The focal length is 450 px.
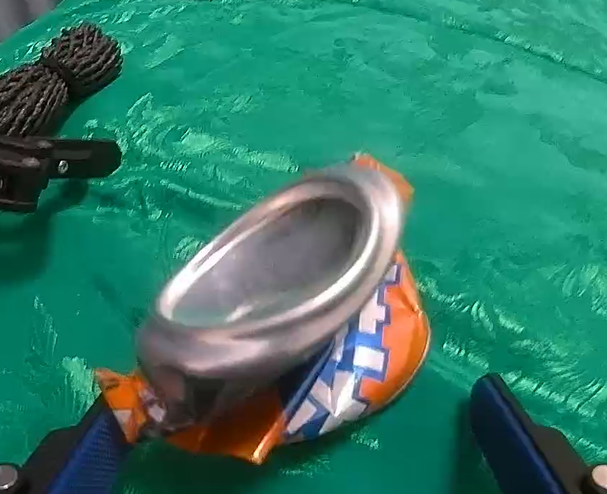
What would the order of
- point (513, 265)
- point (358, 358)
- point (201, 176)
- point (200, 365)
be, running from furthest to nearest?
point (201, 176)
point (513, 265)
point (358, 358)
point (200, 365)

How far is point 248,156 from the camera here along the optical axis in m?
0.19

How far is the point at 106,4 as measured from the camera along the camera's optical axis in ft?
1.27

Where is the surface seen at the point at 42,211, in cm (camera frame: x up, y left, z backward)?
(1.8, 12.0, -18.1)

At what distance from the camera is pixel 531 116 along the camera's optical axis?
0.685 feet

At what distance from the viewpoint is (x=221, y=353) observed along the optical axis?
3.06 inches

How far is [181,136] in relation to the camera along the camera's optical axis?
0.21 meters

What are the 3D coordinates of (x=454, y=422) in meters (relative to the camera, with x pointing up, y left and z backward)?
(-0.048, -0.042, -0.112)

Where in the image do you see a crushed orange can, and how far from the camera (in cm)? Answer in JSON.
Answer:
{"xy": [287, 312], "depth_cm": 8.1}

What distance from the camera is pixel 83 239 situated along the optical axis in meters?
0.17

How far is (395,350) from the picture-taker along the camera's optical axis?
10.7cm

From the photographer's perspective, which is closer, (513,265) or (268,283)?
(268,283)

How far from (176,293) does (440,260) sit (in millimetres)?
95

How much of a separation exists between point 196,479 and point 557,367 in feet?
0.37

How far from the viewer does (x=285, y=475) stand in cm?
10.7

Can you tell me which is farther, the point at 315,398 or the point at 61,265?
the point at 61,265

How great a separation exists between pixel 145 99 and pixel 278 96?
0.08m

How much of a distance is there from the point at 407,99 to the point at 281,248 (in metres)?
0.16
